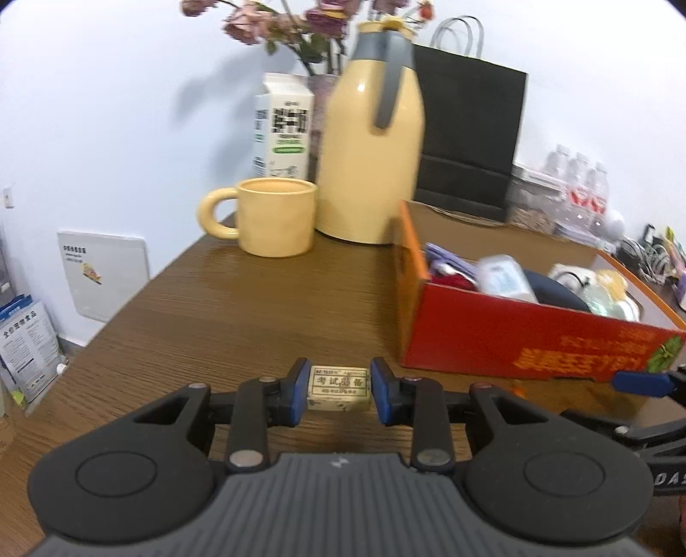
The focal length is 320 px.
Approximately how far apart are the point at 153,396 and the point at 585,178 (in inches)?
32.95

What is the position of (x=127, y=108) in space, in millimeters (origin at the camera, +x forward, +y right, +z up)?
(566, -522, 438)

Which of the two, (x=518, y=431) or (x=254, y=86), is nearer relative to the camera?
(x=518, y=431)

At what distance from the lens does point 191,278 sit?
0.979ft

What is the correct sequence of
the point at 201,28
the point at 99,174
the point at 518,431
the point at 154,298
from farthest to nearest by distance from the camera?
the point at 99,174, the point at 201,28, the point at 154,298, the point at 518,431

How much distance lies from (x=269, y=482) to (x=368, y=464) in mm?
20

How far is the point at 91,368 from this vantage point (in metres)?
0.17

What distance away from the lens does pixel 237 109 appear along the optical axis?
0.57 metres

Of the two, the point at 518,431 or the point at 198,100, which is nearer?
the point at 518,431

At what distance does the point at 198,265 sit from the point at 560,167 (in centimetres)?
70.3

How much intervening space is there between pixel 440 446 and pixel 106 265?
3.316 ft

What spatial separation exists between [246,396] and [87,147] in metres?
0.95

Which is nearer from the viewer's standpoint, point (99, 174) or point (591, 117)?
point (591, 117)

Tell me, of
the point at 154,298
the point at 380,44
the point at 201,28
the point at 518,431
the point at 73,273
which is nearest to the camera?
the point at 518,431

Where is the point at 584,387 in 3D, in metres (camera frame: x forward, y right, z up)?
(0.207, 0.211, -0.087)

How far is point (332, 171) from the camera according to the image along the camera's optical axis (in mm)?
394

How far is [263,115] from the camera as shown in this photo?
0.43m

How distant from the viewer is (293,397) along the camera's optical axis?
0.323 ft

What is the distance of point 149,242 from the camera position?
0.73 m

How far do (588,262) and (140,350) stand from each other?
0.56 meters

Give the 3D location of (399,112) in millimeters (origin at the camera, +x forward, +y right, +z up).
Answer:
(343, 71, 210)

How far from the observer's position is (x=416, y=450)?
0.06 meters

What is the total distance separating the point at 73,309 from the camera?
87.7 centimetres
